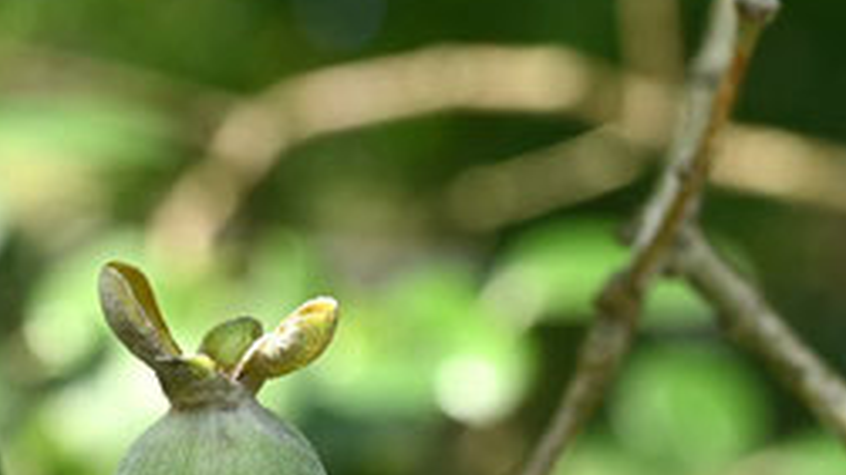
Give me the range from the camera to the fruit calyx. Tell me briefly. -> The distance between the lens and the fruit calyx is 256 mm.
